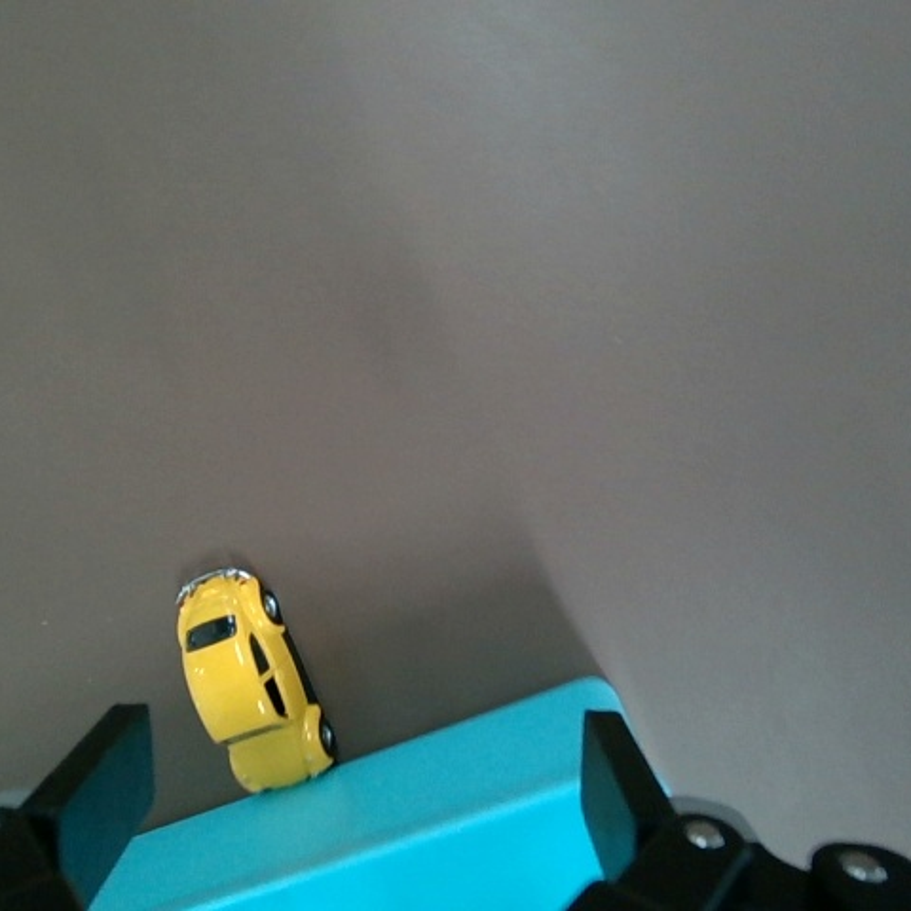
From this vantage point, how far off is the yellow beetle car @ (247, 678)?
32.5 cm
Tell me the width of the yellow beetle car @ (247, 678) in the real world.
5.1 cm
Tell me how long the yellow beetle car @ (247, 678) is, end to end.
10.7 cm
